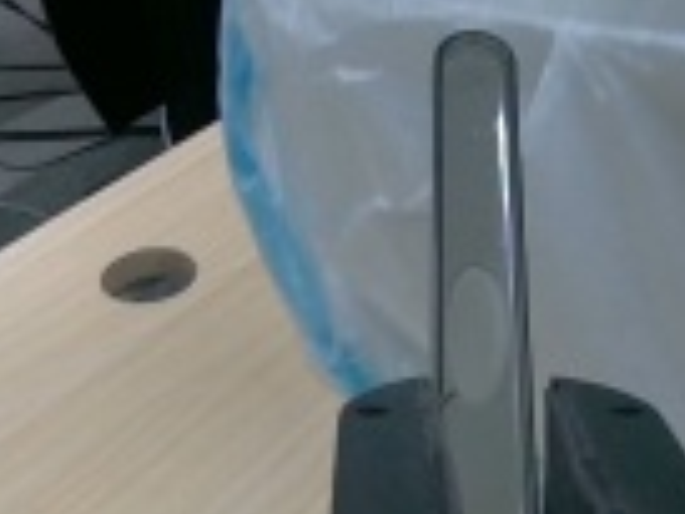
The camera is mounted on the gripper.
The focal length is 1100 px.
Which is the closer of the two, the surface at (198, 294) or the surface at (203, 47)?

The surface at (198, 294).

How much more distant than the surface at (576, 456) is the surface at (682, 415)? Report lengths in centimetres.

Around 13.7 cm.

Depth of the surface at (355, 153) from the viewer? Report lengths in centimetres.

Around 22.7 cm.

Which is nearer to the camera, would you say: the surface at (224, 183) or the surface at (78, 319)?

The surface at (78, 319).

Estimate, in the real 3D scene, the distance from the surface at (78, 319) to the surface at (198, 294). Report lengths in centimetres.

Around 5.9 cm.

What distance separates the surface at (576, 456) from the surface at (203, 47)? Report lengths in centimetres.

Around 149.5 cm.

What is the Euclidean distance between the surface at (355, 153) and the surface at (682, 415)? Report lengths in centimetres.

Around 8.8 cm.

